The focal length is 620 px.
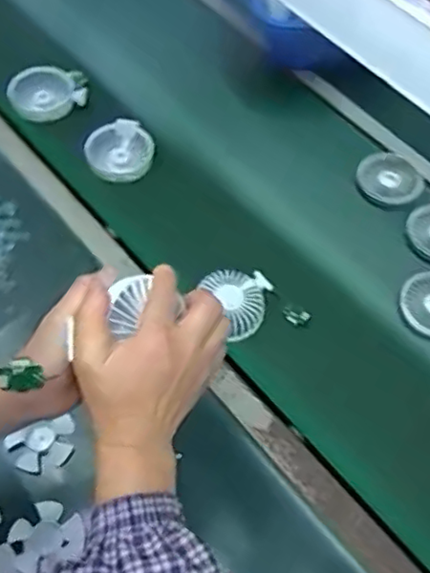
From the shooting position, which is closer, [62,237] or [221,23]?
[62,237]

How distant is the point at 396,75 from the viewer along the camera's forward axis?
0.293 m

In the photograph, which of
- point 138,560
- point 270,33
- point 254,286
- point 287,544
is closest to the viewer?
point 138,560

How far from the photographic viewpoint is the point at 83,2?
116.0 cm

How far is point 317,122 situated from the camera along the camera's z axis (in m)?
0.977

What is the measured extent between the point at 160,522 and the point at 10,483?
328 millimetres

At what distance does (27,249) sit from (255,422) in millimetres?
359

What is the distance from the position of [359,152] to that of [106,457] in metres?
0.675

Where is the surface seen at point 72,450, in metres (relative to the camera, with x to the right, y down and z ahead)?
(-0.157, 0.181, 0.678)

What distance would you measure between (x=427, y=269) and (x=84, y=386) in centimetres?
55.4

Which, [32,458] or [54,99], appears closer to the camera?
[32,458]

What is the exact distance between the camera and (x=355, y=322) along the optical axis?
2.563 ft

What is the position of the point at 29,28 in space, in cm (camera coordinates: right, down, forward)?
(-33.8, -46.9, 111.8)

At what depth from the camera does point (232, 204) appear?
87.7 centimetres

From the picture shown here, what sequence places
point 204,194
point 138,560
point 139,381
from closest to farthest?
1. point 138,560
2. point 139,381
3. point 204,194

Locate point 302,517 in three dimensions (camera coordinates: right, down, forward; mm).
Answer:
(90, 238, 635)

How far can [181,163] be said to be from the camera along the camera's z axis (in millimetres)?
910

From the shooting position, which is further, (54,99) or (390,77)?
(54,99)

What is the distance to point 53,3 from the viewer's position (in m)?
1.148

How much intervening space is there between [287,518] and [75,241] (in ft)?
1.409

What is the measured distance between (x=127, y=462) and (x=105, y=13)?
0.977 meters

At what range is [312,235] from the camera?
0.848 metres

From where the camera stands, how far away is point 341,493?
0.667m
